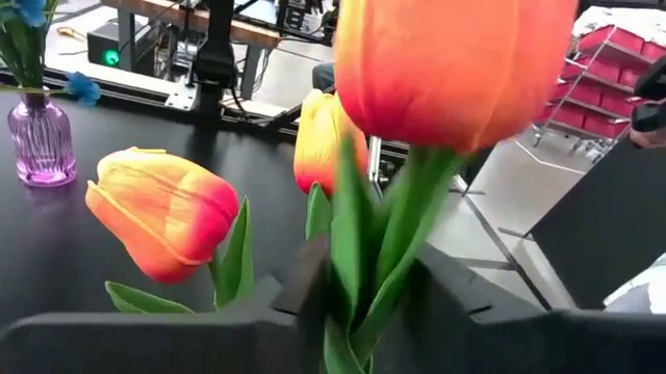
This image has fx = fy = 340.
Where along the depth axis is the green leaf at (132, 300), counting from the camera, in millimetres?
114
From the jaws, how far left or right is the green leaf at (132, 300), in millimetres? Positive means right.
-79
